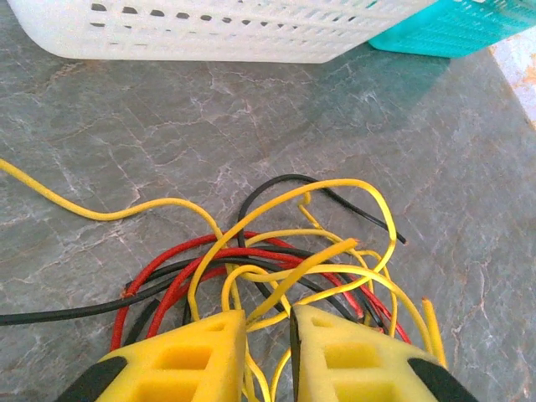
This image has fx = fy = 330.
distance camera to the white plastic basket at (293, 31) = 17.9 cm
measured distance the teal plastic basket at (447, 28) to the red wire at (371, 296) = 25.4 cm
